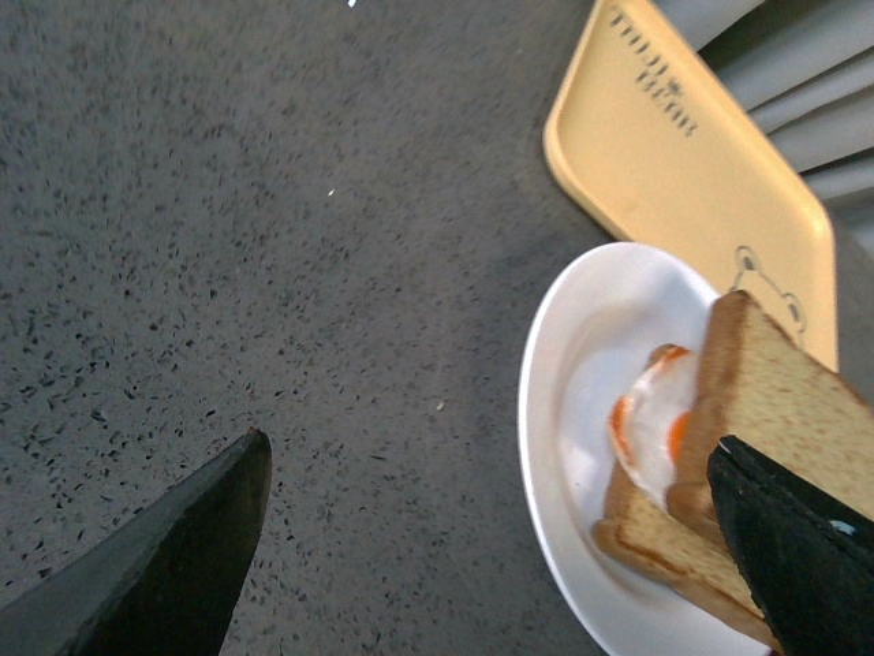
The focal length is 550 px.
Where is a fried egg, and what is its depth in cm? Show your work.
Position in the image: (650, 416)
Opposite edges: (610, 413), (684, 431)
Size in the image = √((684 - 610)² + (431 - 413)²) = 76 px
True size ≈ 3.2 cm
Distance = focal length · true size / size in the image = 550 · 3.2 / 76 = 23.2 cm
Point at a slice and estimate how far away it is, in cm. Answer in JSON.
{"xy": [766, 392], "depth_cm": 23.6}
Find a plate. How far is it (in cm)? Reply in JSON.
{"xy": [626, 299], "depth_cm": 27.0}
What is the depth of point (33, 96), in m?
0.168
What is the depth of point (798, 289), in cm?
43.1
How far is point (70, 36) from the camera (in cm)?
18.0
